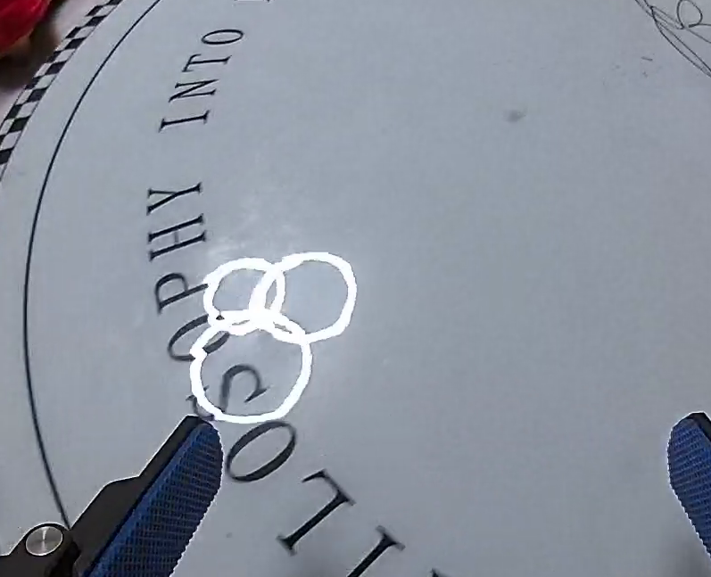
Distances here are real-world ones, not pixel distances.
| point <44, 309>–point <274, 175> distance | 106mm |
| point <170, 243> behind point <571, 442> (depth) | 54mm |
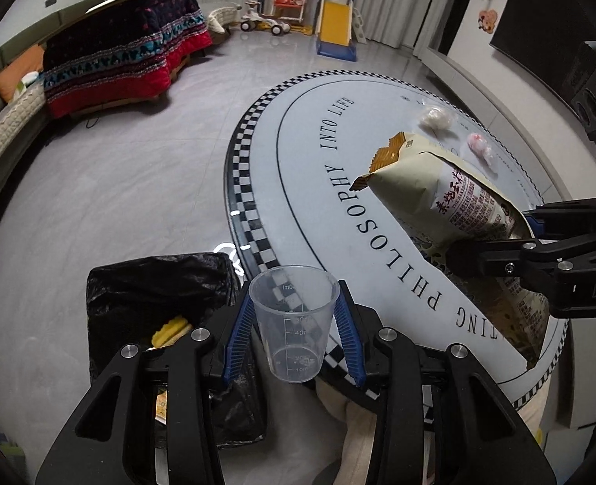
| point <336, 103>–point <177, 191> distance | 611mm |
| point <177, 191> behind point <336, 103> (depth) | 362mm |
